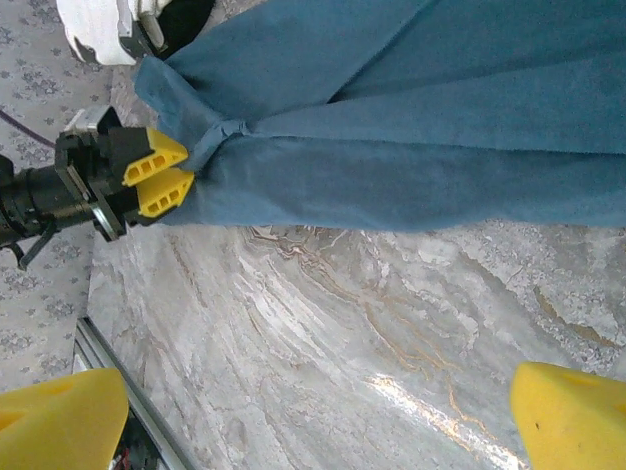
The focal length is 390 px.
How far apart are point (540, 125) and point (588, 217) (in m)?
0.044

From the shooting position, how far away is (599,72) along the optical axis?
0.153 metres

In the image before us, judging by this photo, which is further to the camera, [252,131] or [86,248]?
[86,248]

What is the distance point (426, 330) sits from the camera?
22.6 centimetres

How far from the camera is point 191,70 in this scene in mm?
386

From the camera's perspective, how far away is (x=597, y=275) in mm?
168

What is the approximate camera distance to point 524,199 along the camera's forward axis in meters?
0.175

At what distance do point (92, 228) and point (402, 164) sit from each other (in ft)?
2.347

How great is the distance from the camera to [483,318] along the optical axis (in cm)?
20.3

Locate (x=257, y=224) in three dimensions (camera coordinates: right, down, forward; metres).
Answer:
(-0.045, -0.009, 0.321)

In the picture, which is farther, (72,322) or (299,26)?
(72,322)

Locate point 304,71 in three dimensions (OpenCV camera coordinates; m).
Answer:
(-0.006, -0.122, 0.291)

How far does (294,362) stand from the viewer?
307 mm

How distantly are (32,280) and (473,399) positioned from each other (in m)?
0.778

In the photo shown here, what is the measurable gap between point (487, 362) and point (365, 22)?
0.719 feet

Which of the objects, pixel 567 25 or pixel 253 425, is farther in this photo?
pixel 253 425

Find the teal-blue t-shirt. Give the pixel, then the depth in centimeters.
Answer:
(413, 127), 20.5 centimeters

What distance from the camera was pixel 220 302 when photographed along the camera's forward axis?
389 millimetres
